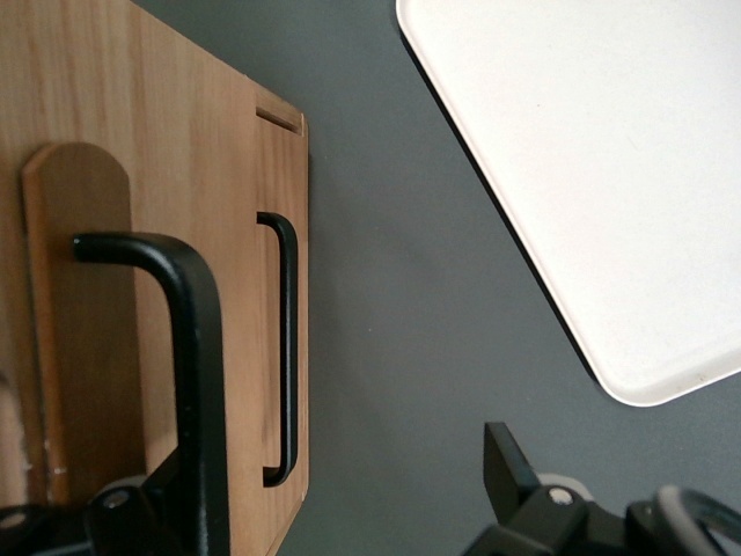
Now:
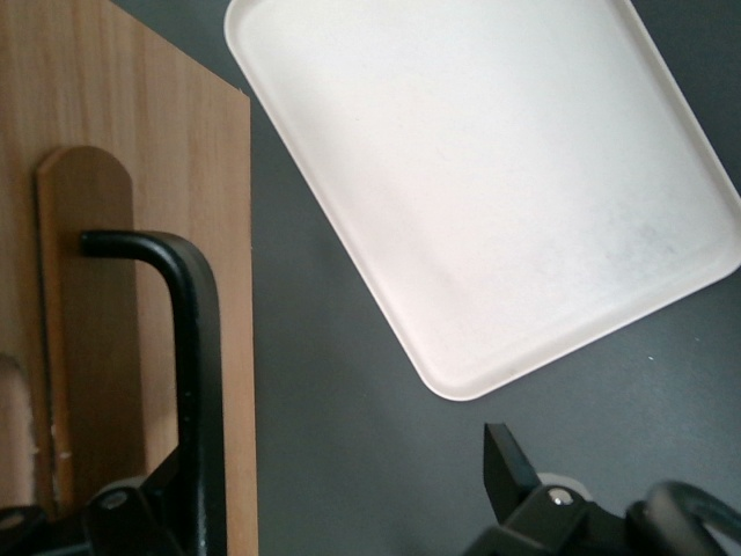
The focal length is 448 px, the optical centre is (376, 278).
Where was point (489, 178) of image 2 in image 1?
[687, 169]
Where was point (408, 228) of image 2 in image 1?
[591, 223]
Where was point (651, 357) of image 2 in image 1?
out of view
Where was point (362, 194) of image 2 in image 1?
[542, 185]
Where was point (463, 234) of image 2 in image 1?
[654, 229]
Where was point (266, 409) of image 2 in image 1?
[419, 412]
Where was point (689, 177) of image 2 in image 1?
out of view
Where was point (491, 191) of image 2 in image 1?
[689, 183]
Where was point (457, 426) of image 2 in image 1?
[632, 433]
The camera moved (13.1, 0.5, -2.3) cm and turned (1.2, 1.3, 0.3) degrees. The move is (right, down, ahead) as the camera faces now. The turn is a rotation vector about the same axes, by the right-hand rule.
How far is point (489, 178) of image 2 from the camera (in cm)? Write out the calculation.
Same point in image 1: (687, 169)
Lens distortion: small
Without the rotation = (687, 169) rotated by (-1.2, -1.3, -0.3) degrees = (670, 179)
Shift in x = 670 - 489 = 181 px
Pixels from centre = 670 - 376 = 294 px
Depth = (focal length * move right - pixels from centre * move ahead) / shift = (448 * 13.1 - 294 * (-2.3)) / 181 = (5868.8 - (-676.2)) / 181 = 6545 / 181 = 36.2 cm
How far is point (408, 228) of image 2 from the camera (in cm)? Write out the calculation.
Same point in image 1: (591, 223)
Lens distortion: small
Without the rotation = (591, 223) rotated by (-1.2, -1.3, -0.3) degrees = (578, 232)
Shift in x = 578 - 408 = 170 px
Pixels from centre = 578 - 376 = 202 px
Depth = (focal length * move right - pixels from centre * move ahead) / shift = (448 * 13.1 - 202 * (-2.3)) / 170 = (5868.8 - (-464.6)) / 170 = 6333.4 / 170 = 37.3 cm
